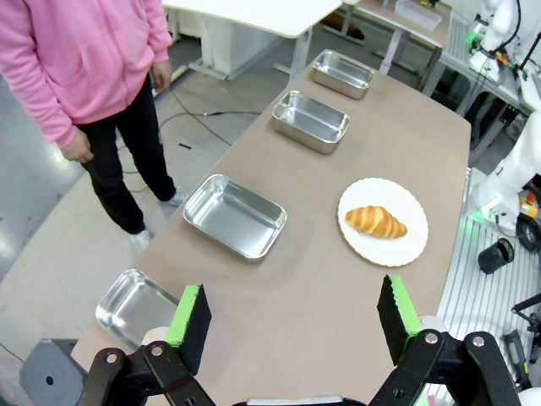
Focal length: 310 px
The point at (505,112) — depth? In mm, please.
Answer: ~1537 mm.
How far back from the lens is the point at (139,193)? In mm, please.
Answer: ~1660 mm.
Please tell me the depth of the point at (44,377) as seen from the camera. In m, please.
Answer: ~0.759 m.
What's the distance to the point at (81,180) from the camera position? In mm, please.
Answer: ~1672 mm.
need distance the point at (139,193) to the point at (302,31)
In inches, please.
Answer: ~48.2 in.
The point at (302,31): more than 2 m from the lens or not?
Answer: No.
